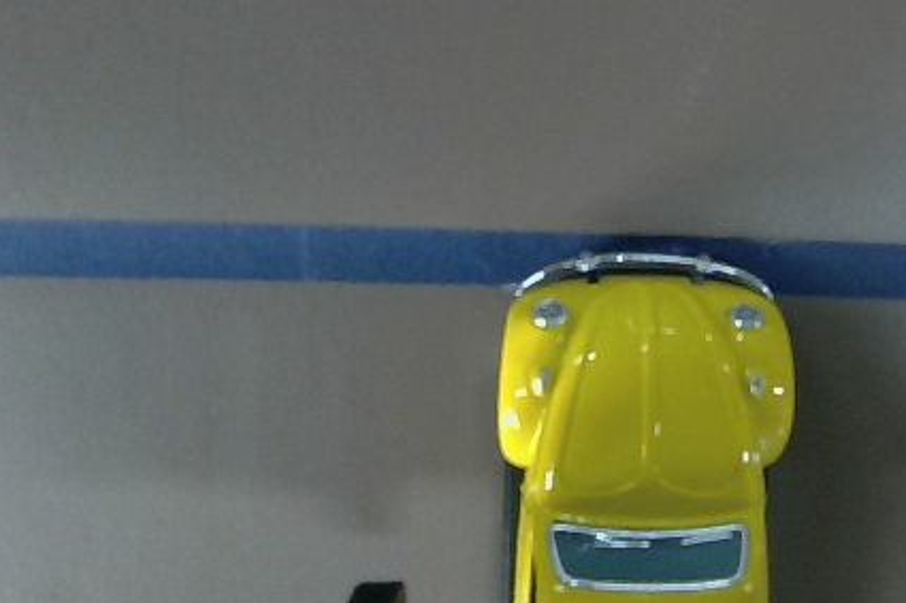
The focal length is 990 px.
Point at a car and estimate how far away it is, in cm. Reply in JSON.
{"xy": [640, 514], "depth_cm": 14.9}
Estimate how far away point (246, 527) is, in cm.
17.9
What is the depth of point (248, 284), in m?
0.172
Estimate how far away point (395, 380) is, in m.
0.176
